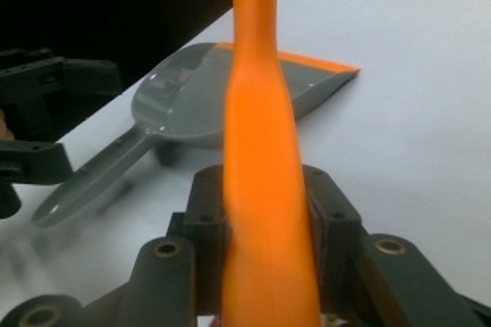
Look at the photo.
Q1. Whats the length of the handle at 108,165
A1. ~10.0 centimeters.

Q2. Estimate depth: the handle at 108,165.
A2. ~25.5 centimeters.

